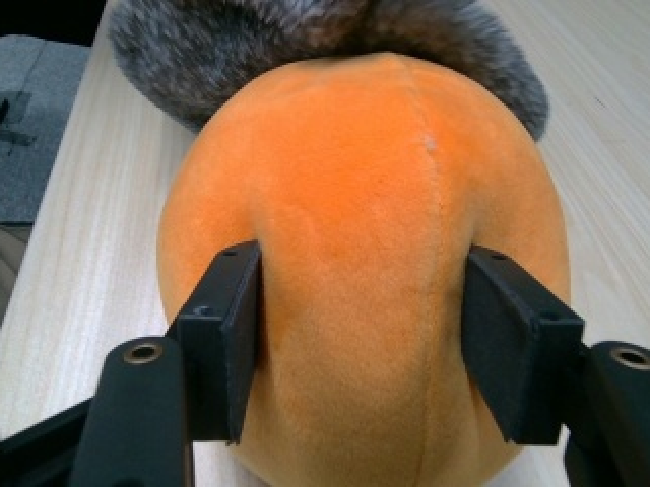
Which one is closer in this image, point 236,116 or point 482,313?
point 482,313

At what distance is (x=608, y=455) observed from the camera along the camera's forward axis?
61 mm

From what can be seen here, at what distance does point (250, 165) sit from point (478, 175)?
0.046 meters

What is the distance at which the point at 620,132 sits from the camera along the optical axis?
296 mm

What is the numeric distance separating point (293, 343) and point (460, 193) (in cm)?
4.1

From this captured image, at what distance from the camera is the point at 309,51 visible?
13.0cm

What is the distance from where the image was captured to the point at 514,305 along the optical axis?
2.73 inches

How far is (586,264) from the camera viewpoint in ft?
0.710

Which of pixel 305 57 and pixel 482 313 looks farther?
pixel 305 57

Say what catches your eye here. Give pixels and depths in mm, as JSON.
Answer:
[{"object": "orange plush", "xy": [362, 232], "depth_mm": 79}]

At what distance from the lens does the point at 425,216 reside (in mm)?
78

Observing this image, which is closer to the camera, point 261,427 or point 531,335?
point 531,335

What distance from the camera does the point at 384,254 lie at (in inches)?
3.07

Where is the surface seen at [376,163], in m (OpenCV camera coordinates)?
(0.009, -0.015, 0.082)

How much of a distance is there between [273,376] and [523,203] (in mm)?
64

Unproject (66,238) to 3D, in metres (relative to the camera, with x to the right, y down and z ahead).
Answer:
(-0.112, -0.002, 0.187)

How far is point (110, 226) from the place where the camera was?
0.636 feet

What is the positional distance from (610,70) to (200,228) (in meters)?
0.385
